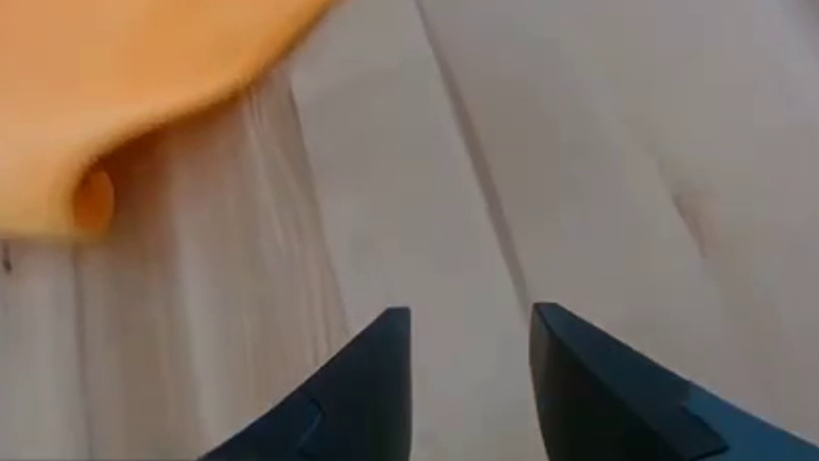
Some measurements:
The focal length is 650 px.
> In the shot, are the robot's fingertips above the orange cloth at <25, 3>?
no
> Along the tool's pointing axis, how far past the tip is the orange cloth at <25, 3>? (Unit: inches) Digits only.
6
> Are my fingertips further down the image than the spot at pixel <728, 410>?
no
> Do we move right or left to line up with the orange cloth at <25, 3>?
left
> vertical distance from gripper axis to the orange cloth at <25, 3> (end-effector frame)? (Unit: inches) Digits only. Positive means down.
-2
